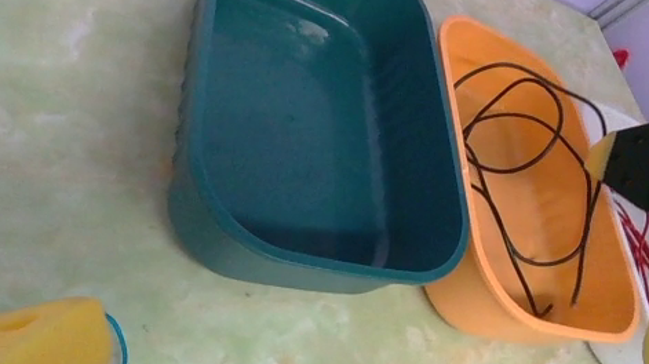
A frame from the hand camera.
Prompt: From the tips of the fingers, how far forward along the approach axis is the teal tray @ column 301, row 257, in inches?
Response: 4.1

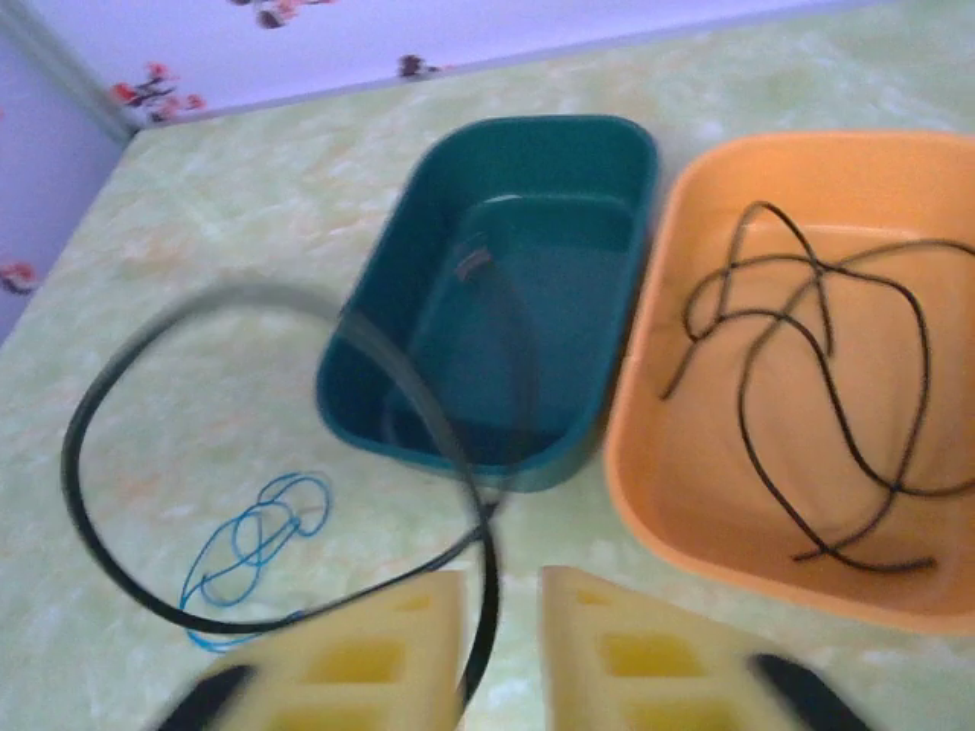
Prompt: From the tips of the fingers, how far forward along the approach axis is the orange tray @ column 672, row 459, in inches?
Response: 7.7

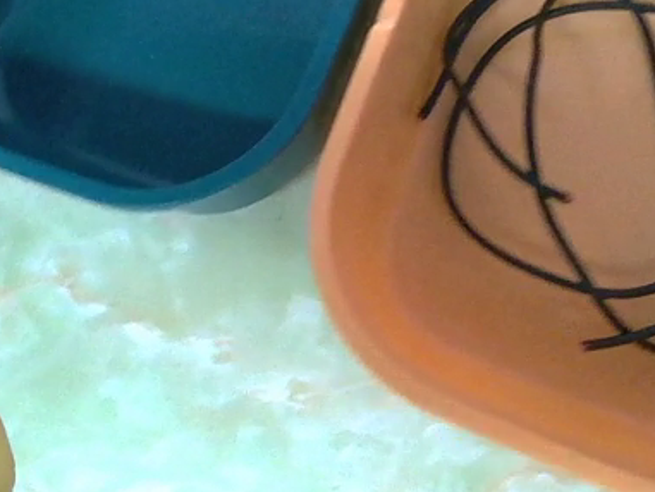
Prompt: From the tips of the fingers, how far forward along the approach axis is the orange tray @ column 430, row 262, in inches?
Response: 4.9

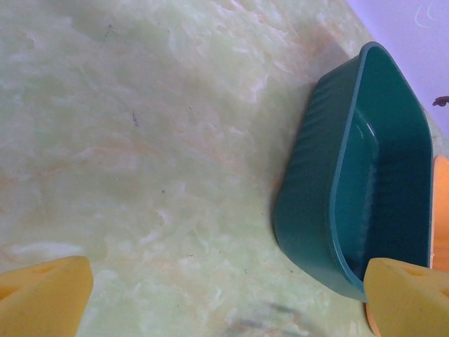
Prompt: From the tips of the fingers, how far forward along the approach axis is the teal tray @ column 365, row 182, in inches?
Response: 8.6

